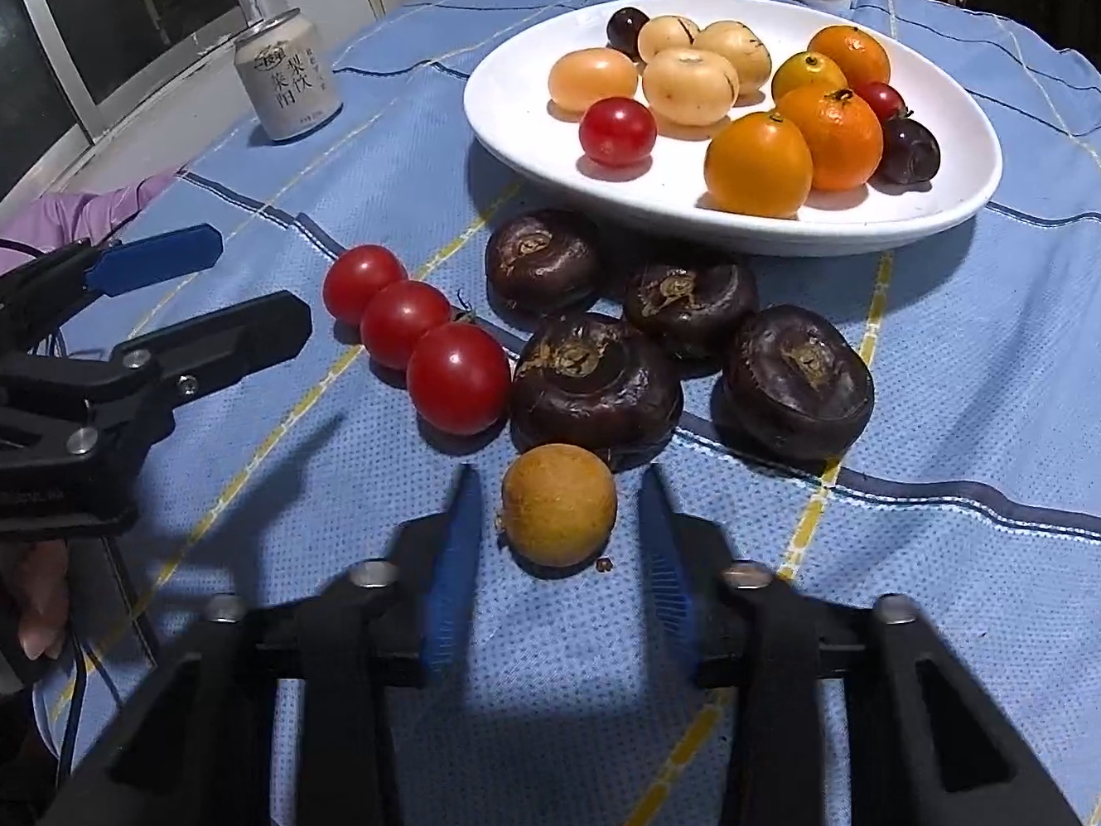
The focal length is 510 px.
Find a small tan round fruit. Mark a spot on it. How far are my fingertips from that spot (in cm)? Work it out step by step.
Where the fingertips would meet: pixel (566, 491), depth ≈ 12.9 cm
Small tan round fruit: pixel (557, 505), depth ≈ 10.6 cm
Ahead = object depth - fingertip depth = 10.6 - 12.9 = -2.3 cm
Right of the fingertips ≈ -0.2 cm
Down from the fingertips ≈ -0.3 cm
Distance = √(ahead² + right² + down²) = √((-2.3)² + (-0.2)² + (-0.3)²) = 2.3 cm
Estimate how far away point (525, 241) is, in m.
0.17
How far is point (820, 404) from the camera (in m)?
0.11
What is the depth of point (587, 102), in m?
0.22
